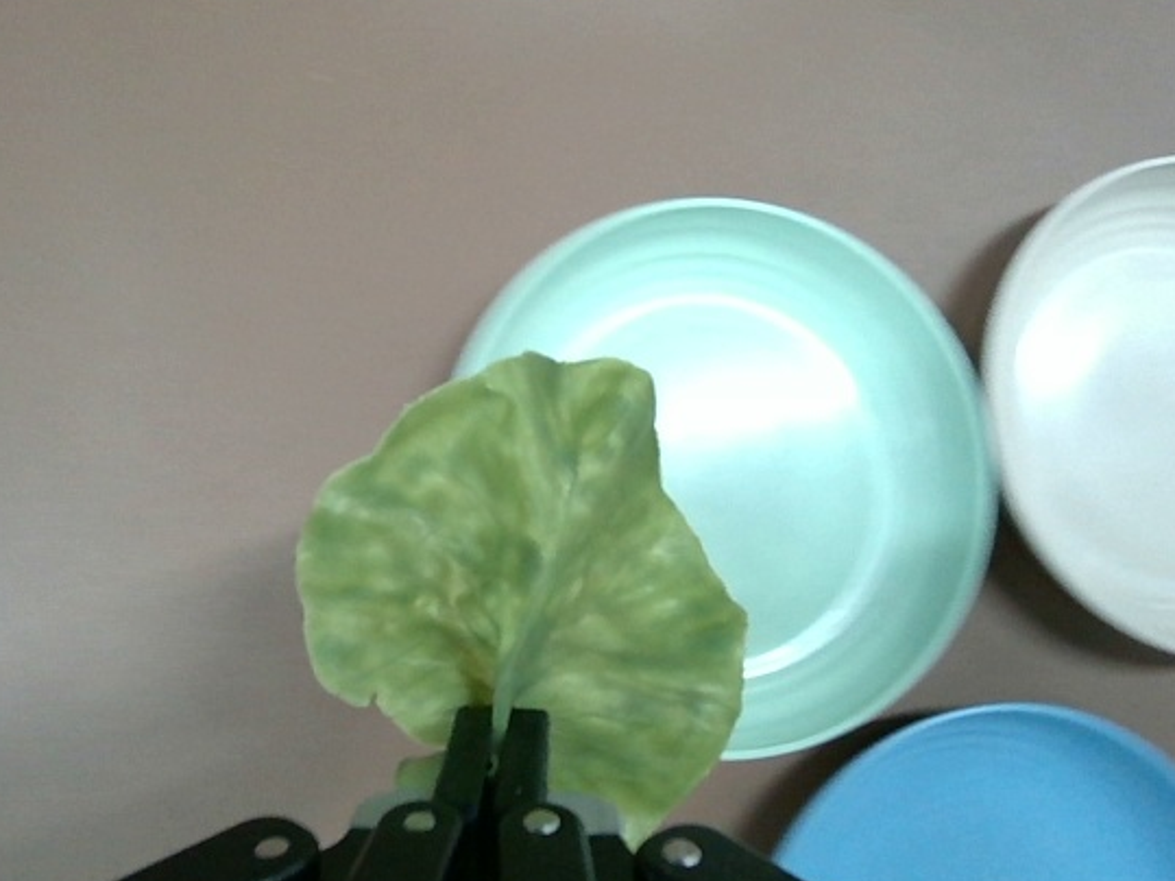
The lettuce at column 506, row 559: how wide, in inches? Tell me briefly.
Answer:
The lettuce at column 506, row 559 is roughly 3.2 in across.
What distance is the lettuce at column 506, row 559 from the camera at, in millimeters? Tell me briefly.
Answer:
The camera sees the lettuce at column 506, row 559 at a depth of 152 mm.
